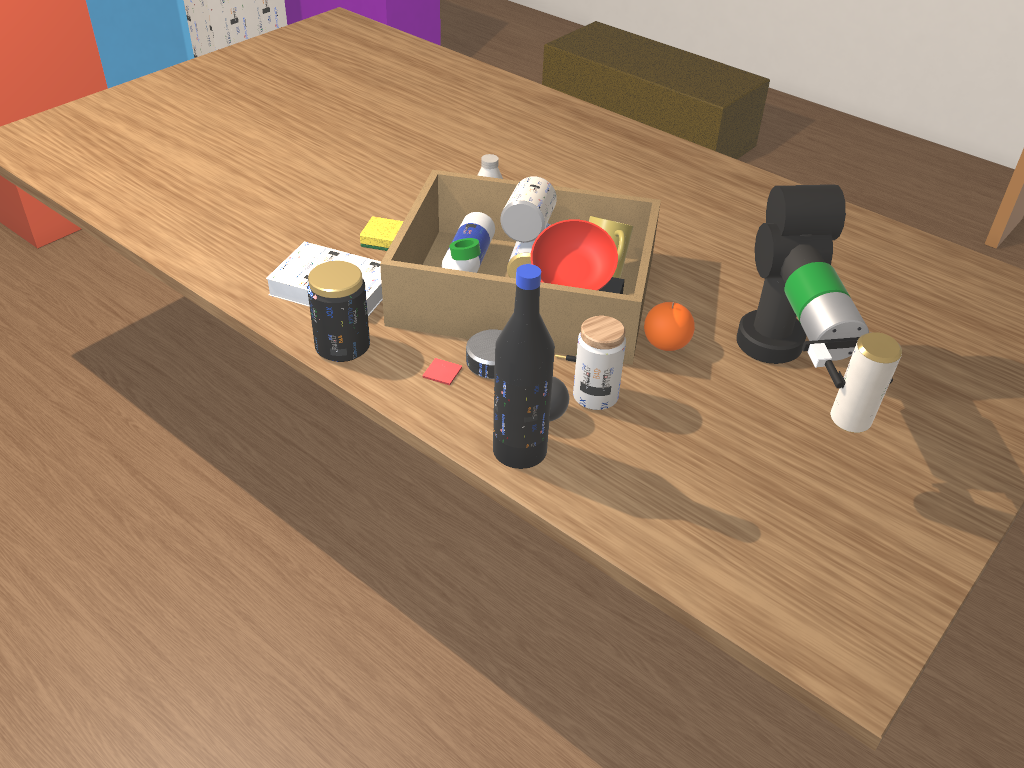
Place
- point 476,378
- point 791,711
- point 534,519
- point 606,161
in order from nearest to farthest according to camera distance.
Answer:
point 534,519 < point 476,378 < point 791,711 < point 606,161

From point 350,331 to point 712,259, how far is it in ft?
2.218

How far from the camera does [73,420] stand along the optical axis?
2370 mm

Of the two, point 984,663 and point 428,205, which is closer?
point 428,205

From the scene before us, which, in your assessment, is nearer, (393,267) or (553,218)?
(393,267)

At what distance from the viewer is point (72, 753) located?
173.8 cm

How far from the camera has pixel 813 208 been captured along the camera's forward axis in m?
1.369

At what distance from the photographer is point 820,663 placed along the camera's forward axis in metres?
1.133

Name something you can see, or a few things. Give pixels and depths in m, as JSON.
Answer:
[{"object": "can", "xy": [528, 209], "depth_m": 1.583}]

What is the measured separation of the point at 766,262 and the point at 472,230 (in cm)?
51.0

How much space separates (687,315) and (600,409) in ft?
0.708

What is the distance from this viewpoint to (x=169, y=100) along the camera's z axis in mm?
2161

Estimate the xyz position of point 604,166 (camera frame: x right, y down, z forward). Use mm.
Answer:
(187, -440, 1996)

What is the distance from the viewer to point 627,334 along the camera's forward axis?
1491 mm

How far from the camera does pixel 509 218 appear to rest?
5.247ft

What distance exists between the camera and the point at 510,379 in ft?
4.105

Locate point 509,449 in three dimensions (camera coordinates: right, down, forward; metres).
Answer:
(-0.003, 0.088, 1.332)

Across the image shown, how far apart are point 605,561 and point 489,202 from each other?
74.4 centimetres
